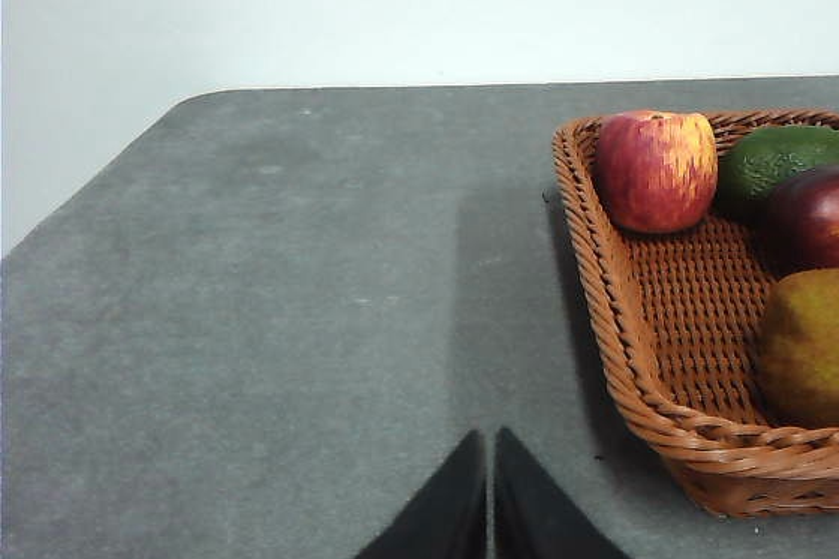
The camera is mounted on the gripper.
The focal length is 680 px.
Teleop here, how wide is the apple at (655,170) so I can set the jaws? I'd put it at 2.7 inches.
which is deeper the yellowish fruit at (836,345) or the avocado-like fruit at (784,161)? Looks like the avocado-like fruit.
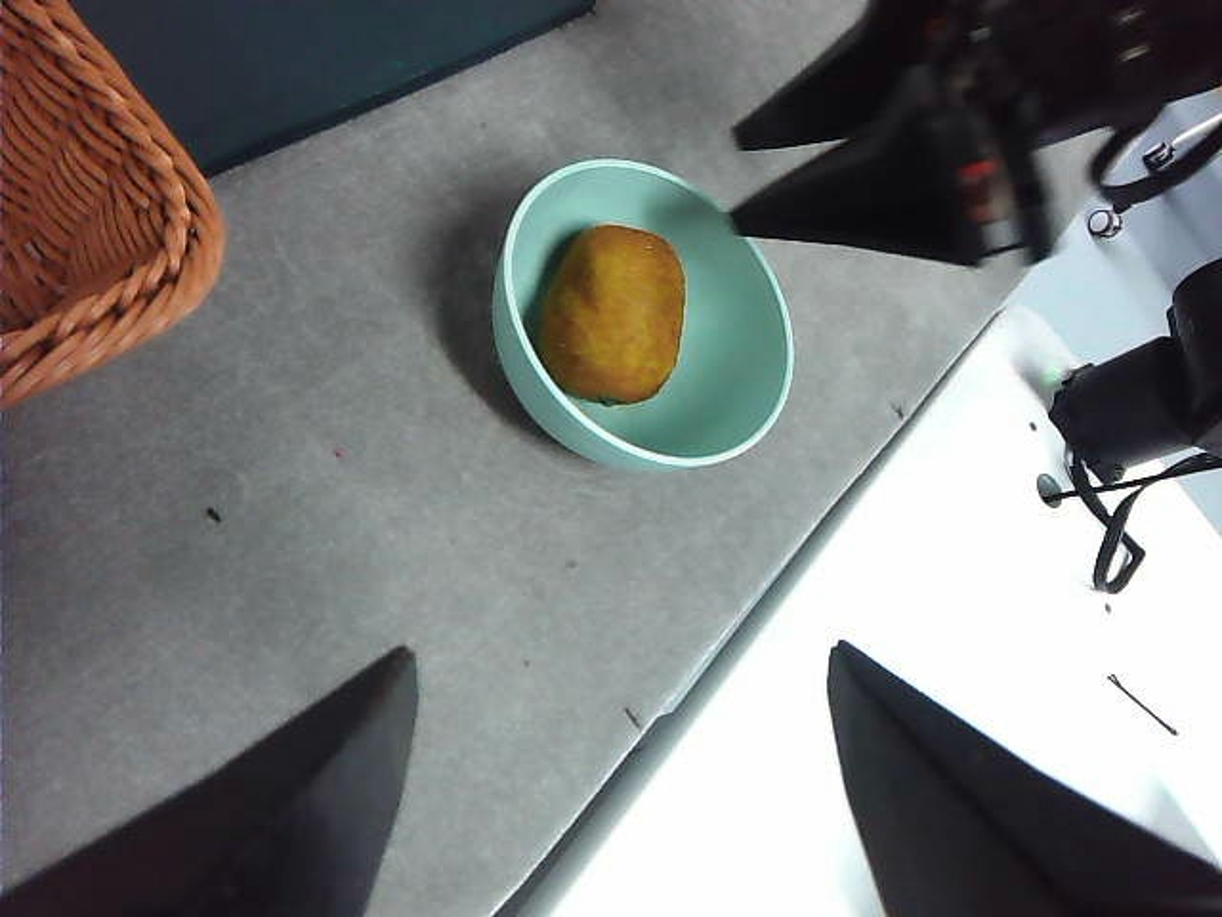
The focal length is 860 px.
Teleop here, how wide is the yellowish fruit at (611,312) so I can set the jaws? I'd put it at 2.2 inches.
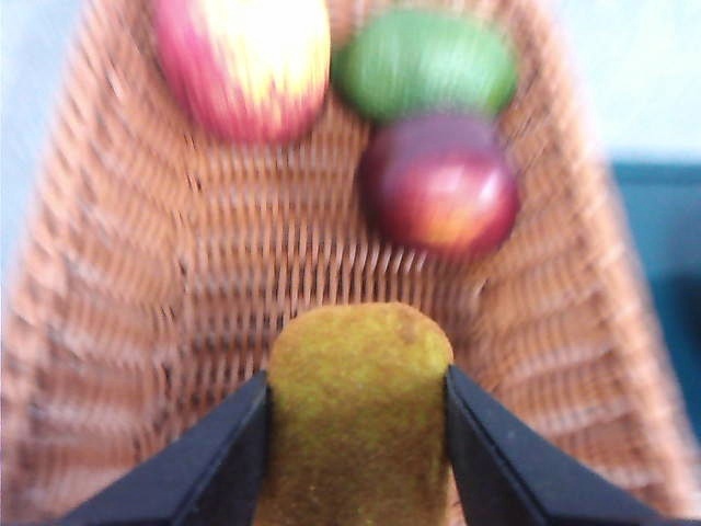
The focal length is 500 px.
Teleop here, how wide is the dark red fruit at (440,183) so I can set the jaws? I'd put it at 2.3 inches.
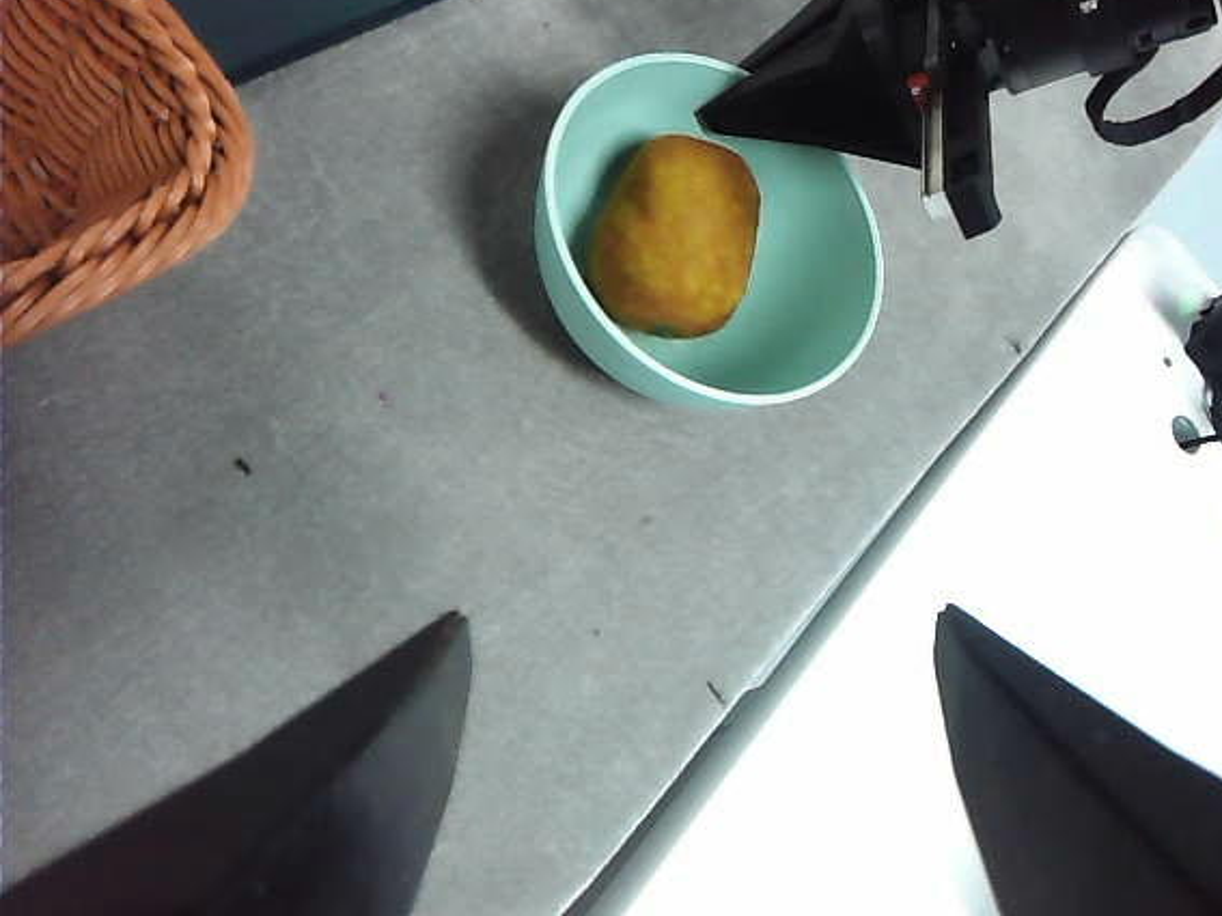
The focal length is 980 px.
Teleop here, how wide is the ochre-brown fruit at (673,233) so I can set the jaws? I'd put it at 2.1 inches.
